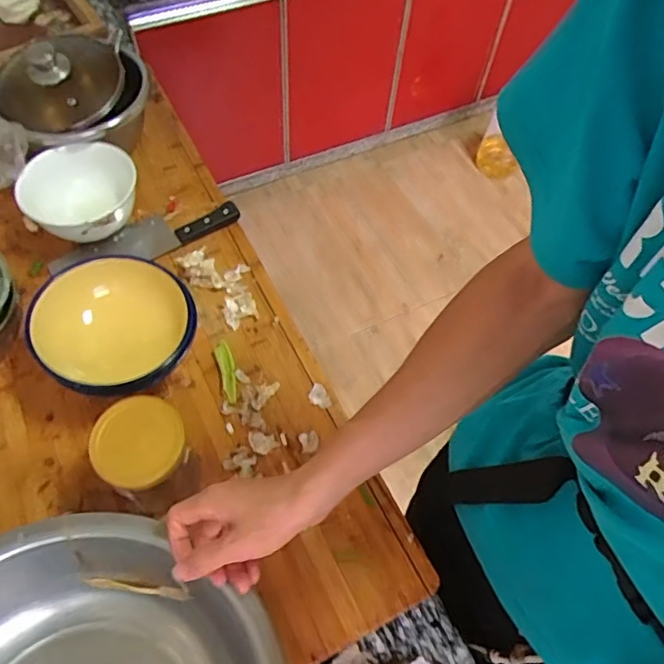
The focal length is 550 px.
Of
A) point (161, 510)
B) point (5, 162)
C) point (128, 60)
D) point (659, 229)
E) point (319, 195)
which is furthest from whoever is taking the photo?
point (319, 195)

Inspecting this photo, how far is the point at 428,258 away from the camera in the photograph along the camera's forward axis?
169.0cm

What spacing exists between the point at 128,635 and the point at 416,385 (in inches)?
14.87

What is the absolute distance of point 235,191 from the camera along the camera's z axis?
175.5 cm

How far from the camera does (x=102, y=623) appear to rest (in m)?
0.532

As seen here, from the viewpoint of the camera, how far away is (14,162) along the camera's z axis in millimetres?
708

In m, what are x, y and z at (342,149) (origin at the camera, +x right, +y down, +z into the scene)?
(0.035, -0.603, 1.815)

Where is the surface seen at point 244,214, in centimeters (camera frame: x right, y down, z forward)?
(-27.8, -37.4, 174.2)

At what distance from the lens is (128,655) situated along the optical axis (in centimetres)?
52.5

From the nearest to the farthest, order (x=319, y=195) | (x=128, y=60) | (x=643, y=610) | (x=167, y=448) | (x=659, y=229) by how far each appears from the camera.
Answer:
1. (x=659, y=229)
2. (x=643, y=610)
3. (x=167, y=448)
4. (x=128, y=60)
5. (x=319, y=195)

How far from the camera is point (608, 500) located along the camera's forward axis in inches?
13.03

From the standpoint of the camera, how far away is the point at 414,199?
179.9cm

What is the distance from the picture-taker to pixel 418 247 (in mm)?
1710

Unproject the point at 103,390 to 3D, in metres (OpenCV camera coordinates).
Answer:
(-0.240, 0.061, 0.580)

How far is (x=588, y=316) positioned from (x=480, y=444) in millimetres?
211

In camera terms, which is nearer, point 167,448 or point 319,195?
point 167,448

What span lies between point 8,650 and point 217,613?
18.3 cm

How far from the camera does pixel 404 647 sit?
22.37 inches

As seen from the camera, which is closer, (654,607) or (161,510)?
(654,607)

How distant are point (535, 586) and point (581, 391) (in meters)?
0.214

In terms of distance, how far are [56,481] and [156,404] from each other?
18.3 cm

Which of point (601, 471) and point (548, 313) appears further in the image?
point (548, 313)

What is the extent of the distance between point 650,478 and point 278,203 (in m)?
1.616
